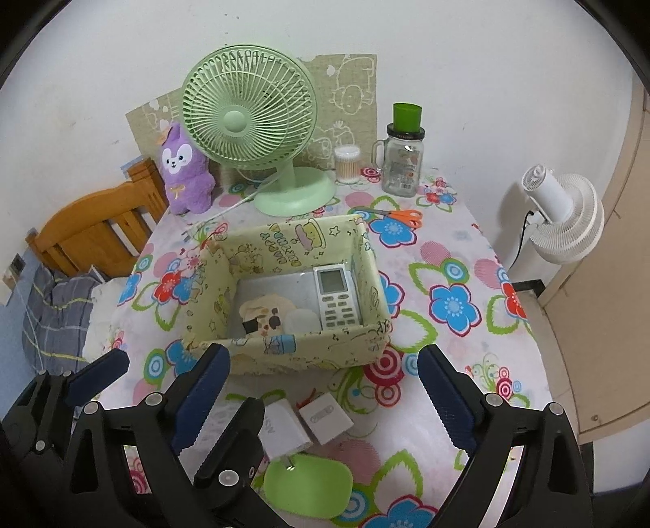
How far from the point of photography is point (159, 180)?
521 mm

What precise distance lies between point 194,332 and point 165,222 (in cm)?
42.9

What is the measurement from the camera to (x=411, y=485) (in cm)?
18.2

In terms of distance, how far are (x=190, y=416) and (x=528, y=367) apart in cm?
37.1

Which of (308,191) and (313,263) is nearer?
(313,263)

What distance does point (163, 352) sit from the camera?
0.30 metres

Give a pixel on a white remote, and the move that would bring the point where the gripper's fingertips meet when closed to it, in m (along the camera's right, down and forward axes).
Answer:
(337, 297), offset (0.017, -0.013, 0.177)

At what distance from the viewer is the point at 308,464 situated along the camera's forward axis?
0.21 m

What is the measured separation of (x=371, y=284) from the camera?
0.23 m

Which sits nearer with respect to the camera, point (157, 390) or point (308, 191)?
point (157, 390)

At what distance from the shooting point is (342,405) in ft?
0.82

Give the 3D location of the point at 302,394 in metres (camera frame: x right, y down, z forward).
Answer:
(-0.024, 0.132, 0.261)

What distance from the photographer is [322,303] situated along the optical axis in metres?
0.30

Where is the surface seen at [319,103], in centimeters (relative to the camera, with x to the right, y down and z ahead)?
(-0.7, -37.2, 44.0)

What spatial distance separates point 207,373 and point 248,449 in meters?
0.04

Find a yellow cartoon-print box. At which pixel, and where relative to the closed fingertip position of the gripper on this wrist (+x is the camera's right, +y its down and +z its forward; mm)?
(317, 353), offset (-6, 33, 93)

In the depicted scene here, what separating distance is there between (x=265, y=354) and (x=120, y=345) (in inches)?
12.42

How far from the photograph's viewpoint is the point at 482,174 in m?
0.56

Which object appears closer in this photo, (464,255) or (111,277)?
(464,255)
